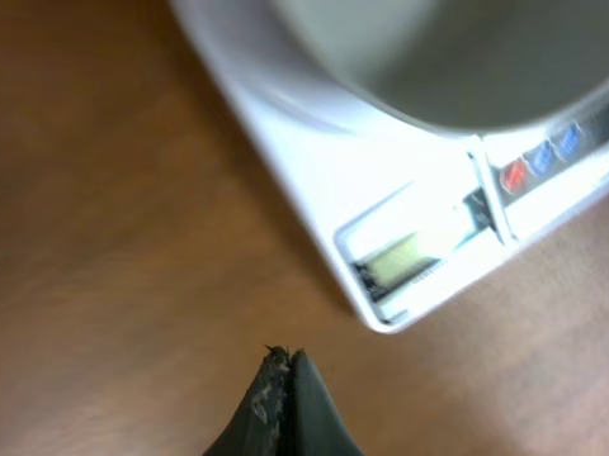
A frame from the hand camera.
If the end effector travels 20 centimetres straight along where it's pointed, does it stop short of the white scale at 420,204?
No
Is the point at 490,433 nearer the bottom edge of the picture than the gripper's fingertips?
Yes
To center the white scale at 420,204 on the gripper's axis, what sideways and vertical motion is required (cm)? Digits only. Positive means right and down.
[+5.3, -0.5]
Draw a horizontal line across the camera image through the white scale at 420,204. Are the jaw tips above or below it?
Below
